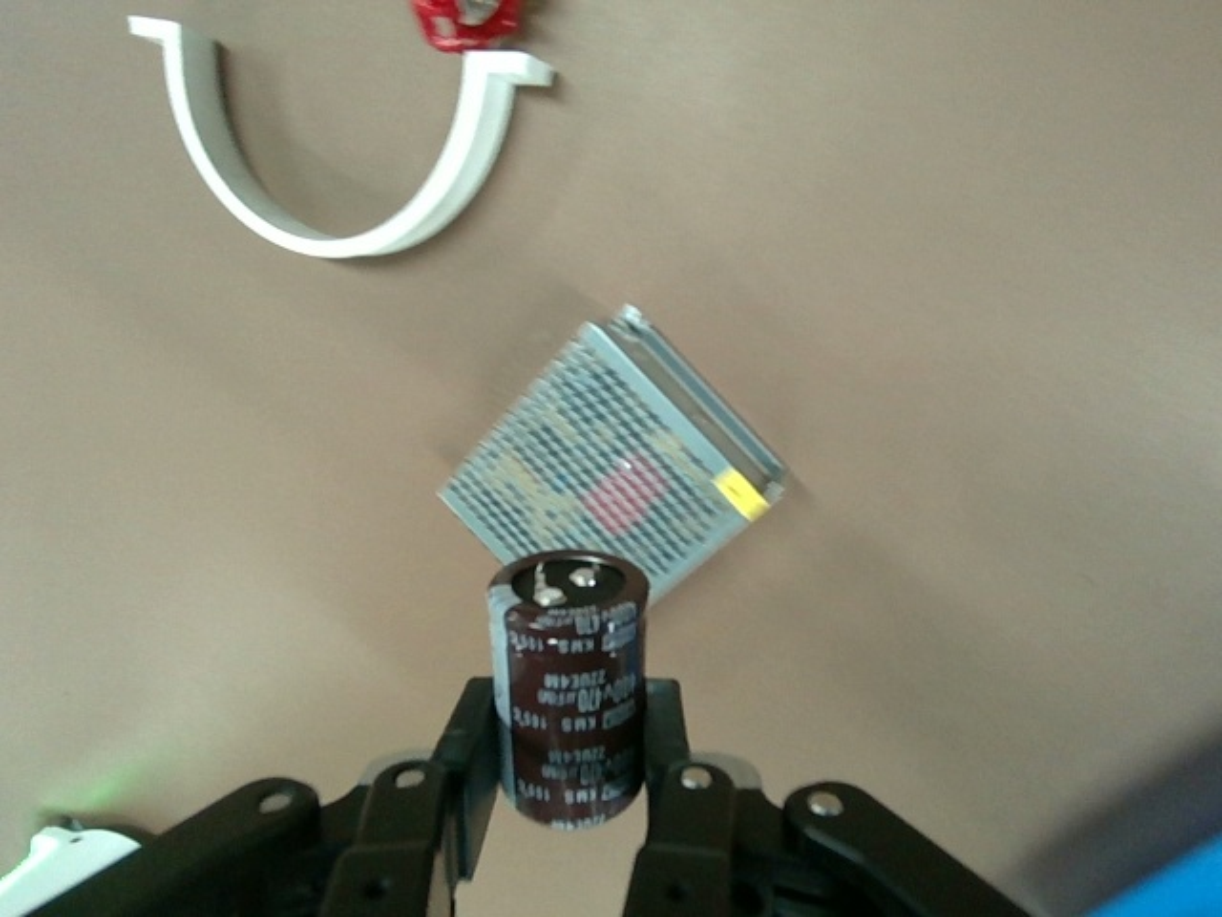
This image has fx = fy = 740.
[INFO] the dark brown capacitor longest visible dimension: 0.052 meters.
[INFO] the dark brown capacitor aperture needed: 0.028 meters.
[INFO] the dark brown capacitor depth estimate: 0.130 meters.
